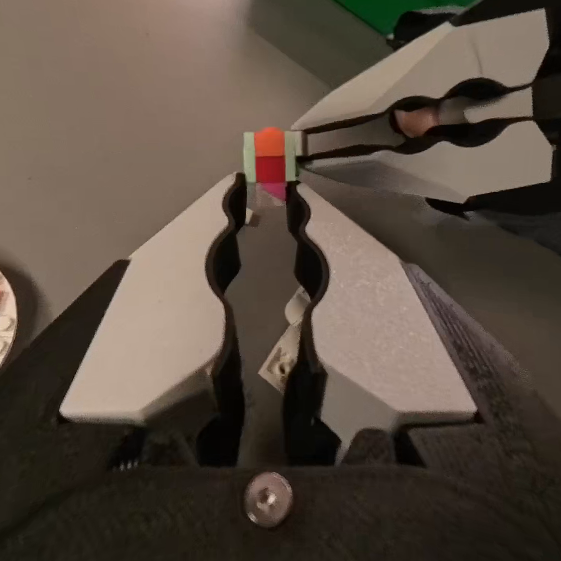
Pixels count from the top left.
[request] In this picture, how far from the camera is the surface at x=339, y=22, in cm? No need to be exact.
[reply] 34 cm from the camera.
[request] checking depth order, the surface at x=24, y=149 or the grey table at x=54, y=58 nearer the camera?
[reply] Pretty sure it's the surface at x=24, y=149.
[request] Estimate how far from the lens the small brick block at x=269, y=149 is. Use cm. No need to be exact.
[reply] Around 12 cm.
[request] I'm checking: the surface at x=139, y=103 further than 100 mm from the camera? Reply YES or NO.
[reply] YES.
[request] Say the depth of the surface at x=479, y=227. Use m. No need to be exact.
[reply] Somewhere near 0.29 m.
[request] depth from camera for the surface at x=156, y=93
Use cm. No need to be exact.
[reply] Maybe 22 cm.
